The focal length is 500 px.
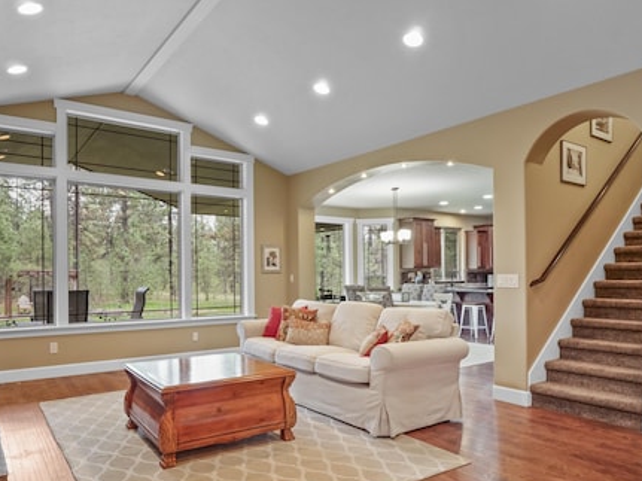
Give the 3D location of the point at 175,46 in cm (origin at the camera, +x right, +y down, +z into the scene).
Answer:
(-148, -194, 505)

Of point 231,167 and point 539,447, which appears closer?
point 539,447

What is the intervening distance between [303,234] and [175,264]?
200cm

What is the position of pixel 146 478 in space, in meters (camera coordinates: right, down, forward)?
(-1.03, 1.41, 2.82)

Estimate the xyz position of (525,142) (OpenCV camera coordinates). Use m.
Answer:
(1.82, -0.87, 4.64)

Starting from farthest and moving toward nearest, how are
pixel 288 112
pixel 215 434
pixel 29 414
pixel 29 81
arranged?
pixel 288 112 → pixel 29 81 → pixel 29 414 → pixel 215 434

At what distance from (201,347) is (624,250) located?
5.18m

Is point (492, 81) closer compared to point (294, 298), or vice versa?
point (492, 81)

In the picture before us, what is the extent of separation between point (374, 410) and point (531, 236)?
226 cm

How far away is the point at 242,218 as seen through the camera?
7355mm

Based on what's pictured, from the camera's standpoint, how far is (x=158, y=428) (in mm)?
3095

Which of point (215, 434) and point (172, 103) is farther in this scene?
point (172, 103)

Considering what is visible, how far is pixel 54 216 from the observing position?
574cm

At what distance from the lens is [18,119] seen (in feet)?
18.2

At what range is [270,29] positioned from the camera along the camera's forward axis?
4.61m

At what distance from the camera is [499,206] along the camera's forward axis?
4.82 meters

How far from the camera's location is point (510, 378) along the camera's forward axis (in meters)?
4.65

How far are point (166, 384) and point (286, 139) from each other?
421 cm

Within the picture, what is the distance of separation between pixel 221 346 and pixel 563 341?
430 centimetres

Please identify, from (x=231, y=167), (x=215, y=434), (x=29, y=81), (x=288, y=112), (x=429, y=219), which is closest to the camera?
(x=215, y=434)

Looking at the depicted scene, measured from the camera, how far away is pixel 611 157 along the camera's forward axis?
5.78 m

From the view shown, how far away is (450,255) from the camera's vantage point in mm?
12825

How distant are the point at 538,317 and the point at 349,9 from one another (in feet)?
10.5
